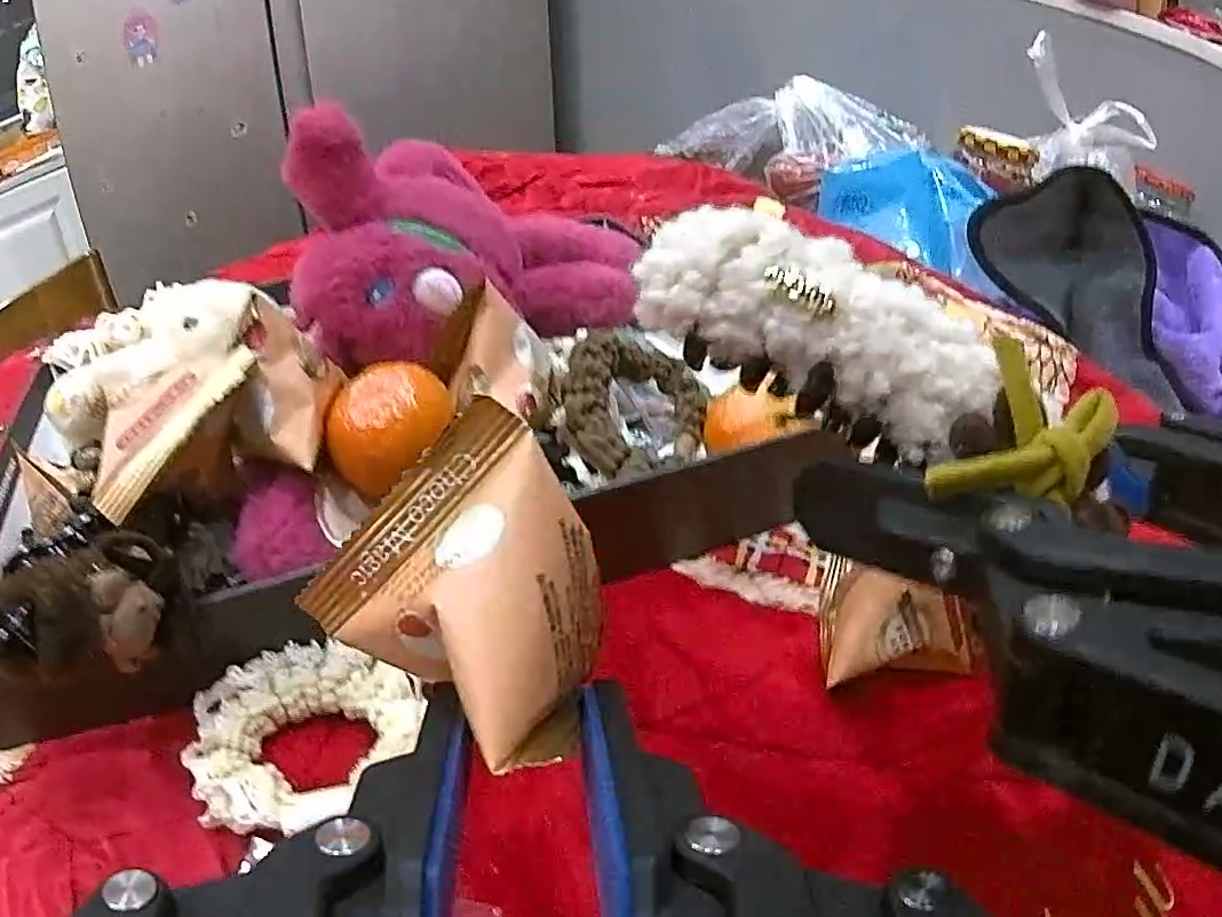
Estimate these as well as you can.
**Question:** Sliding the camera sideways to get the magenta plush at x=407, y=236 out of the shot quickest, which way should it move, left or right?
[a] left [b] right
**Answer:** [b] right

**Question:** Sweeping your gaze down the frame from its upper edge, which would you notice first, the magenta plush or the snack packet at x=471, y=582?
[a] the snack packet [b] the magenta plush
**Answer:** [b] the magenta plush

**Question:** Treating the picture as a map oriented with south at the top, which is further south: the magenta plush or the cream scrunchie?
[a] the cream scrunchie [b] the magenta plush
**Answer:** [b] the magenta plush

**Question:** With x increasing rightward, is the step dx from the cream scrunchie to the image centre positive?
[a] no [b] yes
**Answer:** [b] yes

